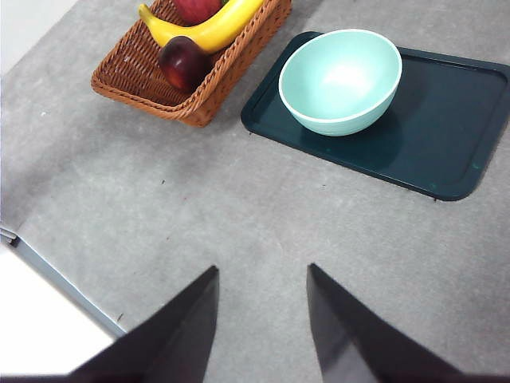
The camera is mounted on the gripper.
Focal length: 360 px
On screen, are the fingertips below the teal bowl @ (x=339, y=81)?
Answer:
Yes.
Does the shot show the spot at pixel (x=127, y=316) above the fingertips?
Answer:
No.
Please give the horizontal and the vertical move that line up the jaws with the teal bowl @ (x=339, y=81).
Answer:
Right: 3 inches, up: 2 inches.
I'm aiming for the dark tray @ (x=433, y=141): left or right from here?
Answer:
Right.
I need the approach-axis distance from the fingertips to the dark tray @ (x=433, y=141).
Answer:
10 inches.
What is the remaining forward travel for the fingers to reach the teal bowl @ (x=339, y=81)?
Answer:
13 inches.
